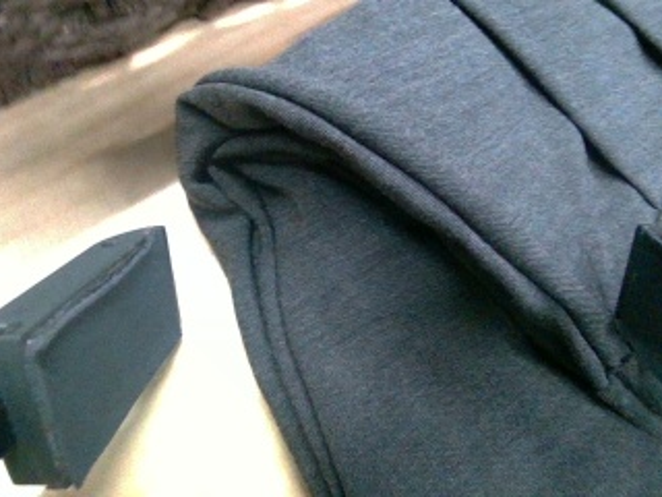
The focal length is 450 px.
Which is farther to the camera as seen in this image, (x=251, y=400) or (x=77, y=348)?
(x=251, y=400)

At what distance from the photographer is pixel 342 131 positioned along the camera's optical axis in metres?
0.089

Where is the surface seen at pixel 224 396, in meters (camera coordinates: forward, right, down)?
(0.093, -0.021, 0.030)

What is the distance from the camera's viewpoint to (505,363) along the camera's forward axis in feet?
0.309

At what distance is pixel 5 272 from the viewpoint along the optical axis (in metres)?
0.106

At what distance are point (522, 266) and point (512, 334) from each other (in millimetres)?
17

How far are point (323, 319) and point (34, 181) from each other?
79 millimetres

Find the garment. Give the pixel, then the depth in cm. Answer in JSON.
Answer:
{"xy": [427, 208], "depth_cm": 8.9}

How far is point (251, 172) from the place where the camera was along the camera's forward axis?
0.101 meters

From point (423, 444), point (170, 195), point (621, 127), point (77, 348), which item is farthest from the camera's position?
point (621, 127)

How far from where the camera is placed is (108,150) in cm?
12.1

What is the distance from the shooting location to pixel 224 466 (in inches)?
3.95

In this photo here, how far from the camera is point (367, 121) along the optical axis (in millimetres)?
88

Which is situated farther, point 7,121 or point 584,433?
point 7,121

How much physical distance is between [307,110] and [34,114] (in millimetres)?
77

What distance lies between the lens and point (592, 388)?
92mm

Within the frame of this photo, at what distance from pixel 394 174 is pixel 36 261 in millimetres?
84

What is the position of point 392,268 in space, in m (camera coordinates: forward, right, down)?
(0.099, 0.014, 0.004)
